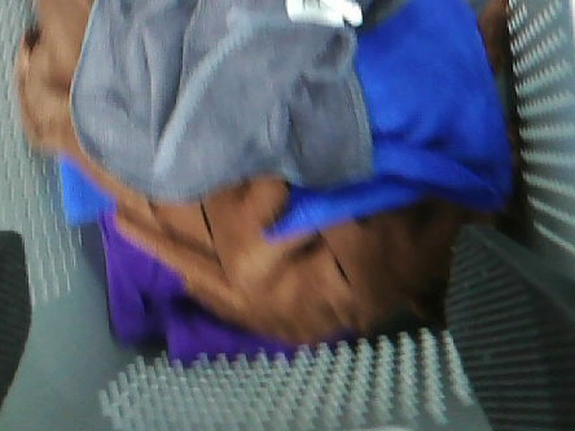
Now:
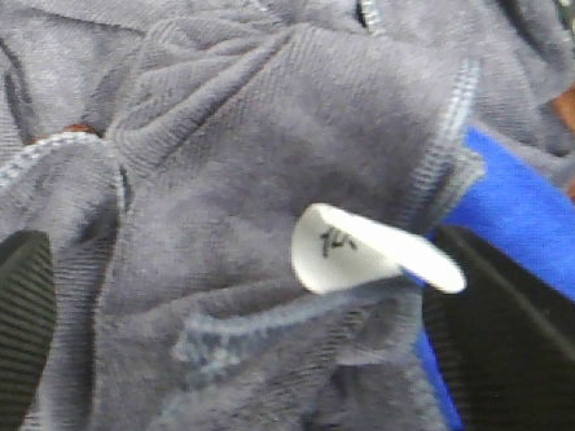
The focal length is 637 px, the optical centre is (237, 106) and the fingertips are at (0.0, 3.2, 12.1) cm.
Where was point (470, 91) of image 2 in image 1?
out of view
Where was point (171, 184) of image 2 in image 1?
out of view
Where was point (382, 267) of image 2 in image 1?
[334, 18]
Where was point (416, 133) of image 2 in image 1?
out of view
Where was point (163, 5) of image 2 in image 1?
out of view
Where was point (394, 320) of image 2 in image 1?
[339, 51]
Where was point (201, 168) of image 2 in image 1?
out of view
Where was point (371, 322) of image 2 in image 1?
[326, 49]
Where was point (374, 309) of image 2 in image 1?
[329, 42]
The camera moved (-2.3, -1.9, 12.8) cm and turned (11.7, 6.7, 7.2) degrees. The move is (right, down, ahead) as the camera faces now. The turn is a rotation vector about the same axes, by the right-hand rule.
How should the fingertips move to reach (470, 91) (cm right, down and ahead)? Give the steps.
In image 1: out of view, so can't triangulate
Depth by eye ≈ 15.3 cm
Right of the camera = (x - centre x) · depth / focal length = (470 - 237) · 15.3 / 637 = 5.6 cm
Down from the camera = (y - centre y) · depth / focal length = (91 - 106) · 15.3 / 637 = -0.4 cm
From the fingertips = (right, down, depth) - fingertips = (5.6, -0.4, 15.3) - (0.0, 3.2, 12.1) = (5.6, -3.6, 3.2) cm
Between the fingers? no
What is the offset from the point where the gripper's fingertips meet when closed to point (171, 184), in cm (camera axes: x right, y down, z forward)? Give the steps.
In image 1: out of view, so can't triangulate
Depth by eye ≈ 16.2 cm
Right of the camera = (x - centre x) · depth / focal length = (171 - 237) · 16.2 / 637 = -1.7 cm
Down from the camera = (y - centre y) · depth / focal length = (184 - 106) · 16.2 / 637 = 2.0 cm
From the fingertips = (right, down, depth) - fingertips = (-1.7, 2.0, 16.2) - (0.0, 3.2, 12.1) = (-1.7, -1.2, 4.1) cm
Between the fingers? no
